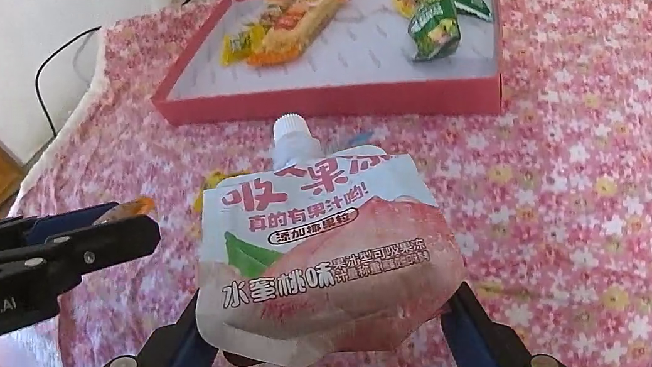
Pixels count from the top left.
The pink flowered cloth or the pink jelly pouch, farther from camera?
The pink flowered cloth
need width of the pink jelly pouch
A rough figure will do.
7 cm
